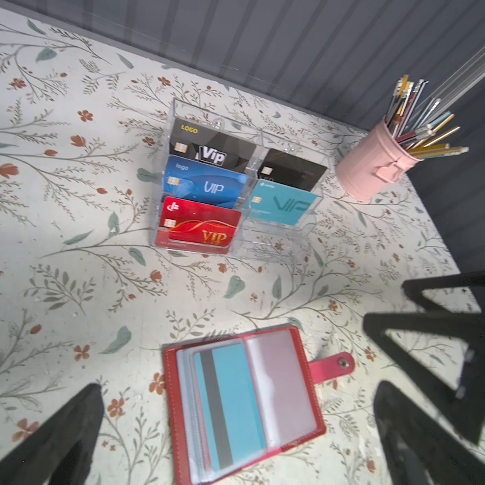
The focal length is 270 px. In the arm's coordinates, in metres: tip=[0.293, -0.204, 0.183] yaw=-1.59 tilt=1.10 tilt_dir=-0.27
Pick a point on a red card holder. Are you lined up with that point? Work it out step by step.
Red card holder: pixel (332, 367)
Where the gripper would land if lowered straight down: (141, 419)
Error right in the image ≈ 0.198 m
Error up in the image ≈ 0.049 m
Image right, in the arm's axes = (cos(yaw), sin(yaw)) = (cos(-1.59), sin(-1.59)) = (-0.019, -1.000)
Image up, in the arm's axes = (-sin(yaw), cos(yaw)) = (1.000, -0.019)
Move = error right × image right + error up × image up = 0.198 × (-0.019, -1.000) + 0.049 × (1.000, -0.019) = (0.045, -0.199) m
Goal = tip + move = (0.293, -0.204) + (0.045, -0.199) = (0.338, -0.403) m
Length of the move = √(0.045² + (-0.199)²) = 0.204 m
Lined up (within 0.02 m)? 0.204 ≥ 0.02, so no
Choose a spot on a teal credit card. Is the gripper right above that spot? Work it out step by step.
Teal credit card: pixel (278, 203)
Where the gripper would land if lowered straight down: (141, 419)
Error right in the image ≈ 0.114 m
Error up in the image ≈ 0.210 m
Image right, in the arm's axes = (cos(yaw), sin(yaw)) = (cos(-1.59), sin(-1.59)) = (-0.019, -1.000)
Image up, in the arm's axes = (-sin(yaw), cos(yaw)) = (1.000, -0.019)
Move = error right × image right + error up × image up = 0.114 × (-0.019, -1.000) + 0.210 × (1.000, -0.019) = (0.208, -0.118) m
Goal = tip + move = (0.293, -0.204) + (0.208, -0.118) = (0.501, -0.322) m
Length of the move = √(0.208² + (-0.118)²) = 0.239 m
Lined up (within 0.02 m)? 0.239 ≥ 0.02, so no
